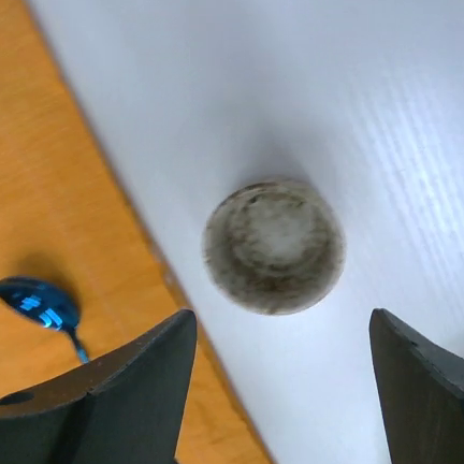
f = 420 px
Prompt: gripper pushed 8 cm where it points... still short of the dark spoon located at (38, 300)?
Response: no

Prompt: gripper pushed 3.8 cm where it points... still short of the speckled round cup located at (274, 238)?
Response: yes

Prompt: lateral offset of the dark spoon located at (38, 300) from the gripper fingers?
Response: 0.147 m left

